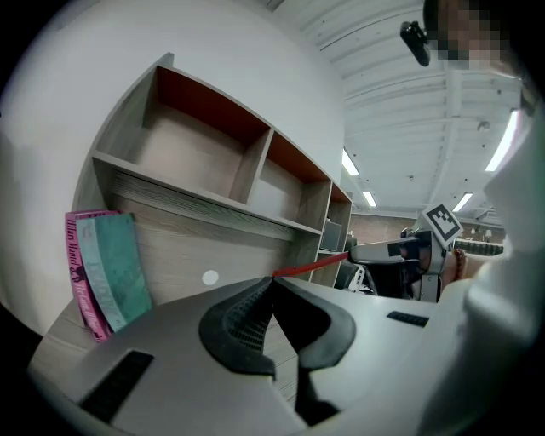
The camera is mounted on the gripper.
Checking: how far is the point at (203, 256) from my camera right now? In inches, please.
13.1 inches
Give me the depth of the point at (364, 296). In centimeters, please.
6.3 centimeters
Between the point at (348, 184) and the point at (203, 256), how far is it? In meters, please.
4.163 meters
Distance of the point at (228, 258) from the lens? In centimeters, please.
37.9 centimeters
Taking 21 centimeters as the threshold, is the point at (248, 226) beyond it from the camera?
Yes
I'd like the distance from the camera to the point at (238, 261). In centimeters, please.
40.1 centimeters
